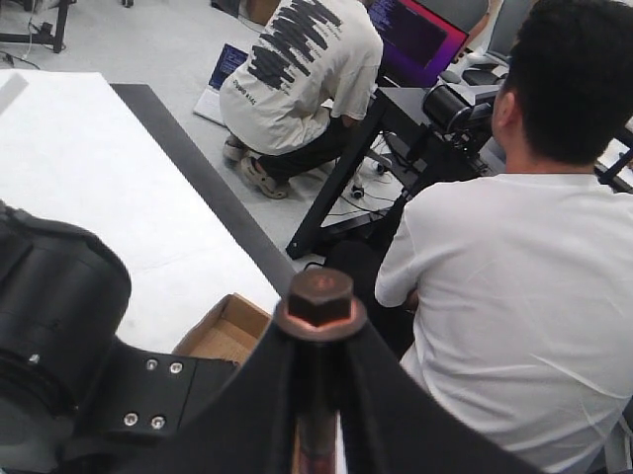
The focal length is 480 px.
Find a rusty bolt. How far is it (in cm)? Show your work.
Location: (321, 293)
Edges: (288, 297), (352, 297)
Size in pixels = 352 - 288 = 64 px
True size ≈ 1.3 cm
Distance = focal length * true size / size in pixels = 480 * 1.3 / 64 = 9.8 cm
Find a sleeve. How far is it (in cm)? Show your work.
Location: (352, 96)
Edges: (347, 115), (361, 67)
Size in pixels = sqrt((361 - 347)^2 + (115 - 67)^2) = 50 px
True size ≈ 18.8 cm
Distance = focal length * true size / size in pixels = 480 * 18.8 / 50 = 180.5 cm
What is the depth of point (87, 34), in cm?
230.3
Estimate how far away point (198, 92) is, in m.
2.369
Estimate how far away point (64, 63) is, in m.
2.060
